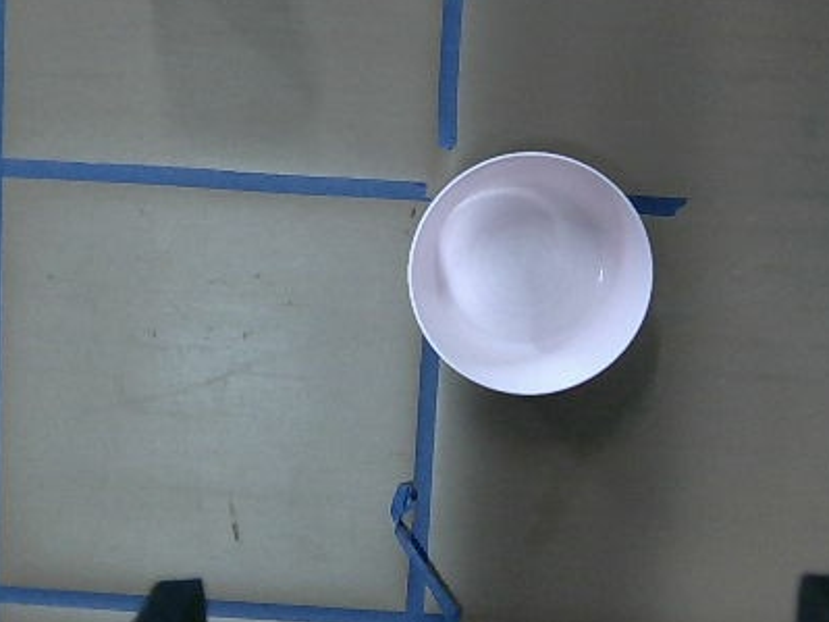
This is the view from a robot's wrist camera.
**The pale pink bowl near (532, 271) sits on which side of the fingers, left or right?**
Easy: right.

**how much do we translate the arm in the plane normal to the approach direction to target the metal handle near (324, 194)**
I can't answer that: there isn't a metal handle in the photo.

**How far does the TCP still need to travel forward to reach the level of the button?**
I can't see the button here.

